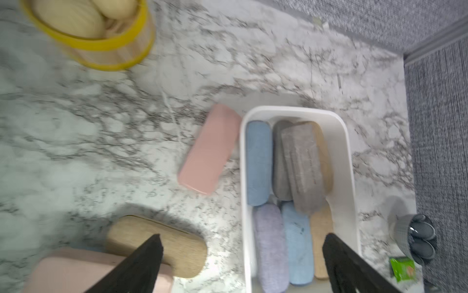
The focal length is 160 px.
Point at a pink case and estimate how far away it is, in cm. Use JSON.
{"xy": [208, 156], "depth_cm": 29.8}
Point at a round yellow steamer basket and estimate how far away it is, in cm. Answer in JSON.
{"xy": [112, 54], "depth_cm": 26.3}
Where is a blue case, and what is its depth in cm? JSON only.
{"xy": [259, 136], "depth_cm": 31.5}
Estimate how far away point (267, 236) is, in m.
0.30
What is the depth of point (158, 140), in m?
0.30
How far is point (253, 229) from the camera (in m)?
0.31
